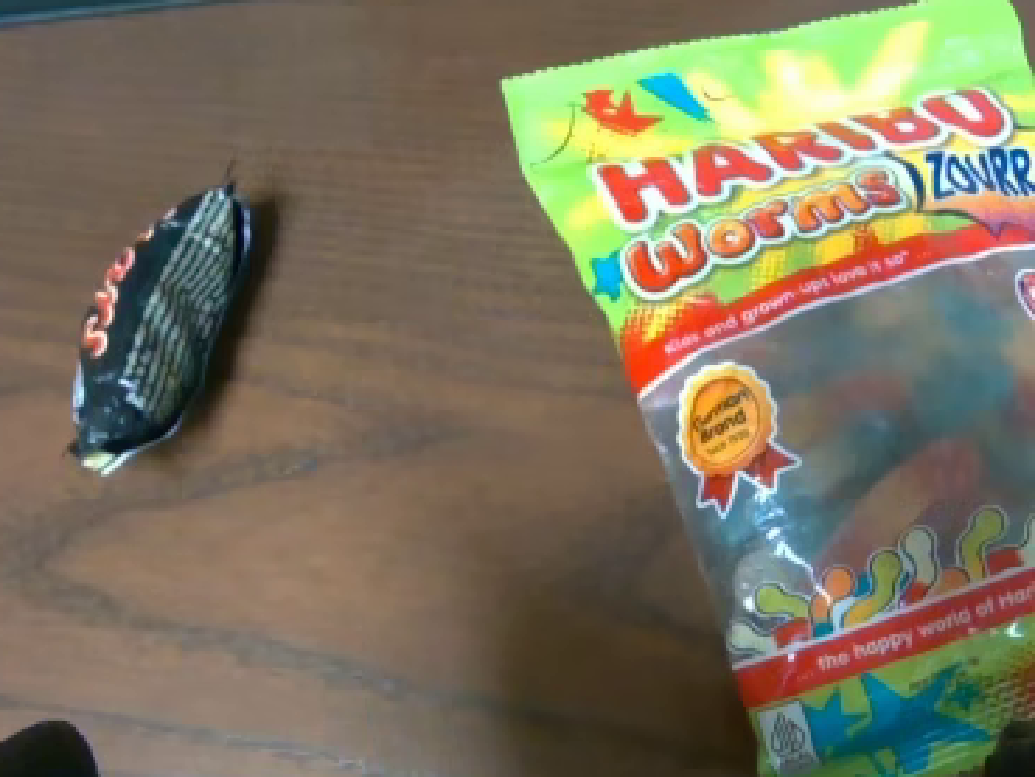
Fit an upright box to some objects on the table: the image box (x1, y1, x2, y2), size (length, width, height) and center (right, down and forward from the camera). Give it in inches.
- black wrapped candy: [70, 185, 252, 474]; [2.9, 1.0, 1.0]; [-3.4, -0.5, 9.0] in

